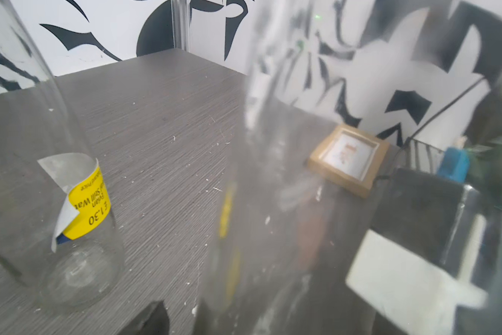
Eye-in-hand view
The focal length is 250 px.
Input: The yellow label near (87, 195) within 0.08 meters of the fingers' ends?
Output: no
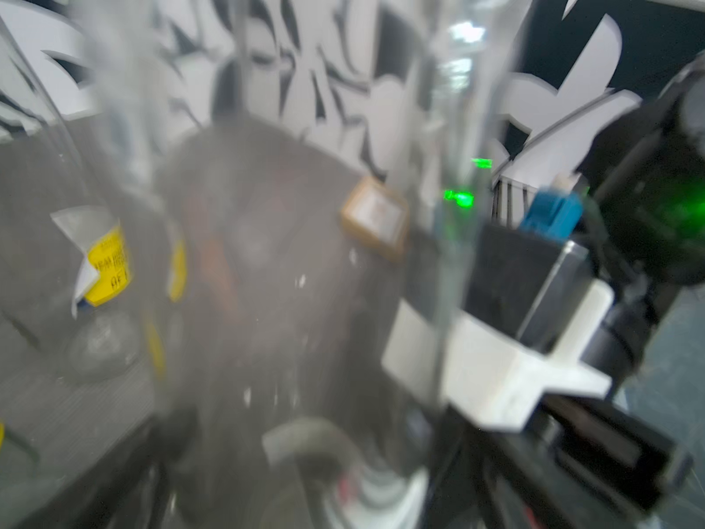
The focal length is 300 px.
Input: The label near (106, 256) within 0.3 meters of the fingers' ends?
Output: yes
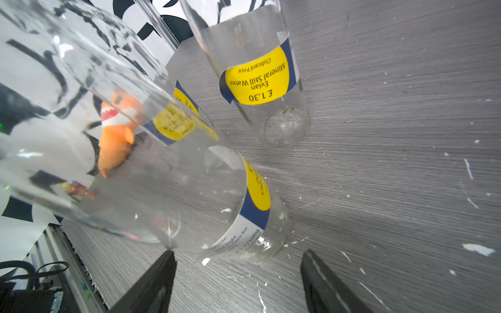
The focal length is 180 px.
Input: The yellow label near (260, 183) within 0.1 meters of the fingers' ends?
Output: yes
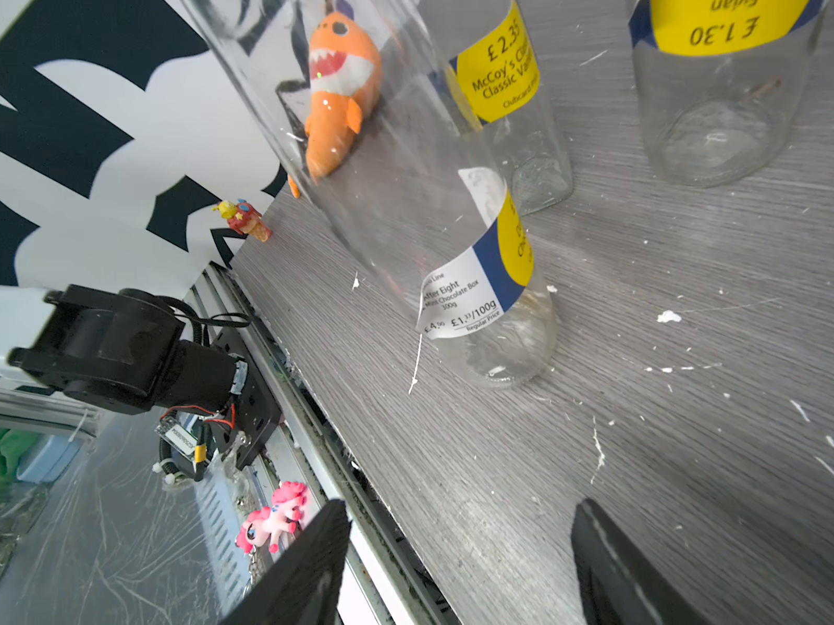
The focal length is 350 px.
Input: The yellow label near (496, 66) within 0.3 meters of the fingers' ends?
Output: yes
